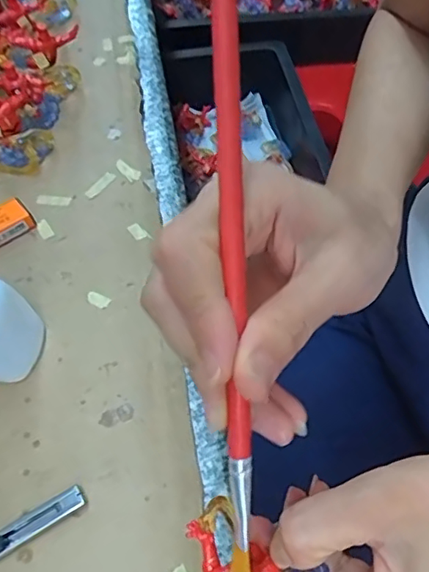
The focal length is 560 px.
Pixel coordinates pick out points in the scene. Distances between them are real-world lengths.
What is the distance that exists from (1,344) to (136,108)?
22.8 centimetres

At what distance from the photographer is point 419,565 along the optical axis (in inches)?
6.73

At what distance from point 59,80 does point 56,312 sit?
0.661 feet

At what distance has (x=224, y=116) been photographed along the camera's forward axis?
17.0cm

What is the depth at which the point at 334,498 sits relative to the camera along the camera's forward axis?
187mm

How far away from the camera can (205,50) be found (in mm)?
785

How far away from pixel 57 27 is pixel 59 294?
26.9cm

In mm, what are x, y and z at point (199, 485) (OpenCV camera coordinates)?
(-6, 104, 291)

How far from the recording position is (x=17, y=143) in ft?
1.360

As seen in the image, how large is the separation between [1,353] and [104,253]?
0.096m

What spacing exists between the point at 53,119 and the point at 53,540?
0.300m

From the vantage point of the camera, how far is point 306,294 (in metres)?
0.183

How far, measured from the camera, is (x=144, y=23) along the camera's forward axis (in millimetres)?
529

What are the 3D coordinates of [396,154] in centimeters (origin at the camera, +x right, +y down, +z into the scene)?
(9.2, -6.5, 27.4)

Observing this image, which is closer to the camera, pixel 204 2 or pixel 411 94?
pixel 411 94

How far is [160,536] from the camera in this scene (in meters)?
0.276

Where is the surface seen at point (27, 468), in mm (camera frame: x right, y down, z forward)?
(-93, 95, 302)

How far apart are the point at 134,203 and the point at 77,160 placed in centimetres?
5.7

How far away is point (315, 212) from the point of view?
0.197 metres
